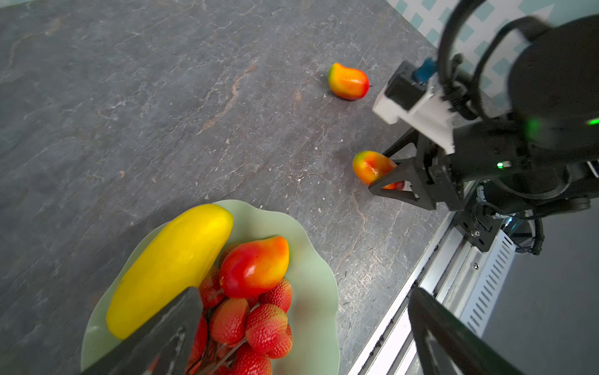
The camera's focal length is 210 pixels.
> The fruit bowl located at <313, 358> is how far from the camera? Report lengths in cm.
21.6 cm
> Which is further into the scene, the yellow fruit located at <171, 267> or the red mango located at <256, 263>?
The red mango
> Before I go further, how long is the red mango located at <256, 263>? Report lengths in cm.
7.1 cm
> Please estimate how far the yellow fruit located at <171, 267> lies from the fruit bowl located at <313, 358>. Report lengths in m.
0.164 m
